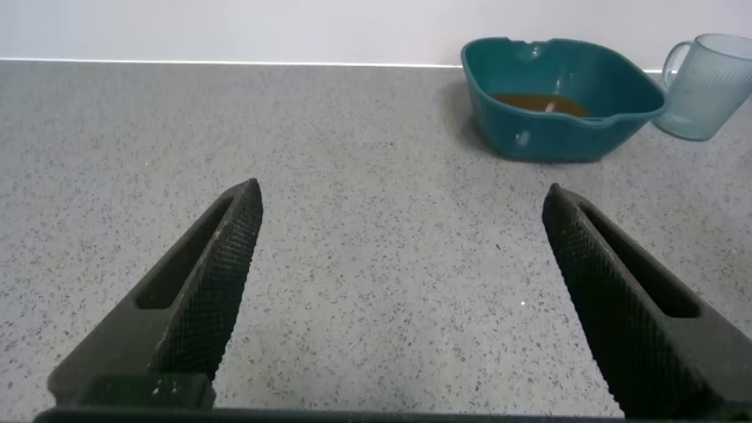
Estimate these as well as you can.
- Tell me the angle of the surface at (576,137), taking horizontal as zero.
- 70 deg
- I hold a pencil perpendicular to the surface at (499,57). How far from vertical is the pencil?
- 75 deg
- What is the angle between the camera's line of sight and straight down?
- 45 deg
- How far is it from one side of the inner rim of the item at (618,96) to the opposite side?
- 20.2 cm
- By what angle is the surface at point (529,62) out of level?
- 74 deg
